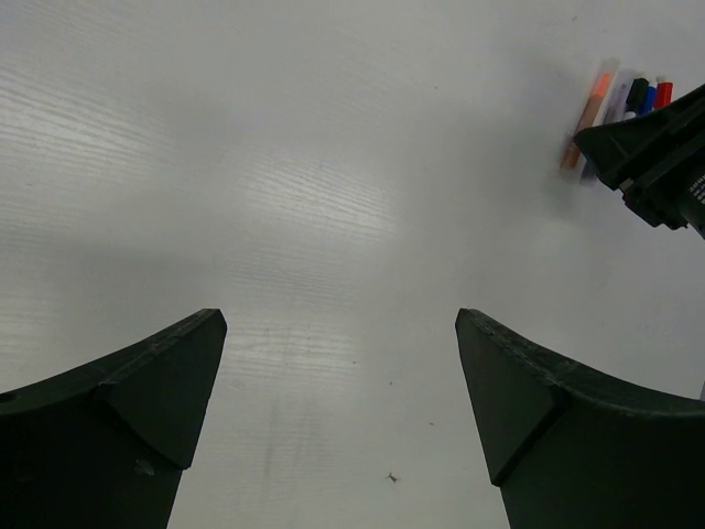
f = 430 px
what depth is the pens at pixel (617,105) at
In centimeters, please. 42.7 cm.
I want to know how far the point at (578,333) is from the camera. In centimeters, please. 46.1 cm.
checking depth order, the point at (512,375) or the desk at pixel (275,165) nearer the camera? The point at (512,375).
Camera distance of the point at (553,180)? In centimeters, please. 40.3 cm.
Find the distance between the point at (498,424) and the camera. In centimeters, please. 11.1 cm.
